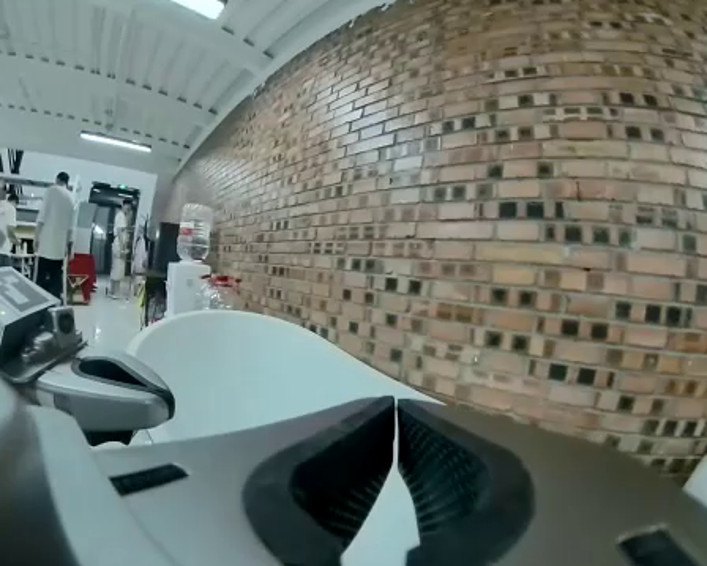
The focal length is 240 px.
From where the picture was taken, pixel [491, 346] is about 56.6 centimetres away.
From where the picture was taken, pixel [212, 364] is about 83.0 centimetres away.
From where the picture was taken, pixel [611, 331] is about 36.3 centimetres away.
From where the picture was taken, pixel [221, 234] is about 185.6 centimetres away.
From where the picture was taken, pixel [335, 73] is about 103.7 centimetres away.
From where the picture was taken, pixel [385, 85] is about 81.8 centimetres away.
